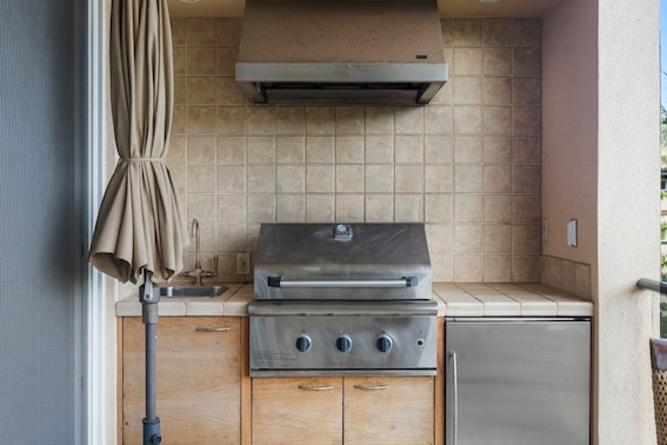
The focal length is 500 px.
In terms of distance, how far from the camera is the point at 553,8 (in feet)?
8.00

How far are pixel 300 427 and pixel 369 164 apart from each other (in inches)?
51.0

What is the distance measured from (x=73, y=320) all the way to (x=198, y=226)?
31.8 inches

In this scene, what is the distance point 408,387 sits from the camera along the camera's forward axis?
203 centimetres

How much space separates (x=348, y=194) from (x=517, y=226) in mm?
901

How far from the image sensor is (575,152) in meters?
2.23

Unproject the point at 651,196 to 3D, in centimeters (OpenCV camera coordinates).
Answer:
(131, -11, 203)

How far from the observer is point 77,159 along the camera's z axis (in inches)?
76.1

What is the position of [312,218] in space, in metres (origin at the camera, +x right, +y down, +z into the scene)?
(-0.11, -0.02, 2.56)

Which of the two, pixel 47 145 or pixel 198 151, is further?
pixel 198 151

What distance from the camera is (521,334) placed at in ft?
6.65

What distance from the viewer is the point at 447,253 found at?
2586 millimetres

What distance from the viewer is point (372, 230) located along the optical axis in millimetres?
2393

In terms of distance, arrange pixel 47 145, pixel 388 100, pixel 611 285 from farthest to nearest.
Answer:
pixel 388 100 → pixel 611 285 → pixel 47 145

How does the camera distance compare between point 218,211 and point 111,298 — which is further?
point 218,211

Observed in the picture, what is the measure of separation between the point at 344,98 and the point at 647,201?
4.64ft

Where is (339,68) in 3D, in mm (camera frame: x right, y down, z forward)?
(25, -641, 2058)

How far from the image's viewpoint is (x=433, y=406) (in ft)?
6.68

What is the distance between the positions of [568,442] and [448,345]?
631mm

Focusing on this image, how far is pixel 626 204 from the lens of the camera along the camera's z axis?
2.03 m

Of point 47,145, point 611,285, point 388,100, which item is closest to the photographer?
point 47,145

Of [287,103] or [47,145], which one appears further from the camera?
[287,103]

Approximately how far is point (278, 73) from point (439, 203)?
1.07 metres
